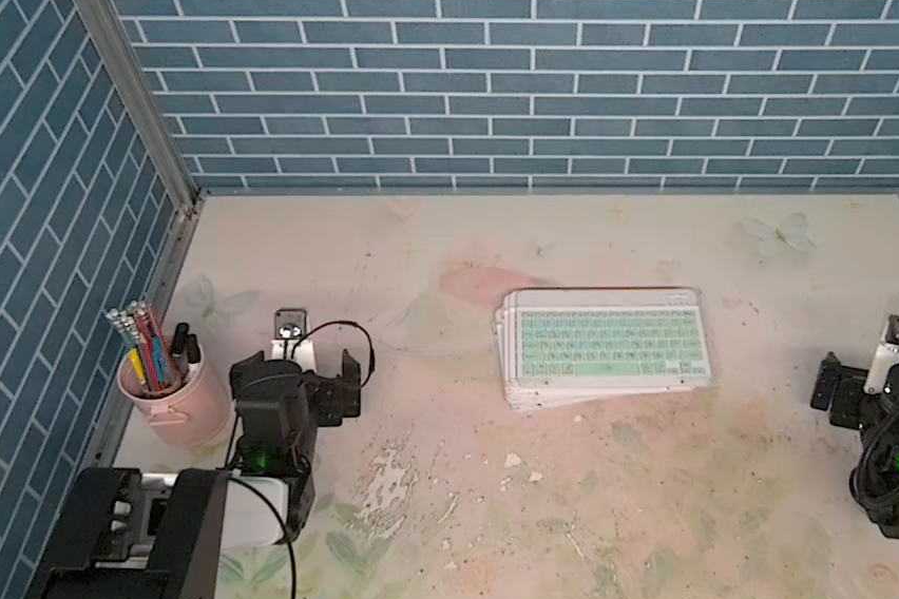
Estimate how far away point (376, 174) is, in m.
1.25
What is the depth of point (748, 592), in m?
0.85
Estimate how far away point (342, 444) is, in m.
0.96
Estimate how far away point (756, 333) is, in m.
1.08
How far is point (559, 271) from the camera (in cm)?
114.2
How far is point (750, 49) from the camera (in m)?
1.07
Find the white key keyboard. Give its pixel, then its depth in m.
(520, 399), 0.986 m
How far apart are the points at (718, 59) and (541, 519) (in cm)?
65.5
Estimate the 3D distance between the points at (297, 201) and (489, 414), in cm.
49.8
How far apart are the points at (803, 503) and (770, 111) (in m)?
0.56
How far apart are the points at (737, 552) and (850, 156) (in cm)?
66.9
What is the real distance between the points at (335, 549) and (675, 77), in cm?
76.6
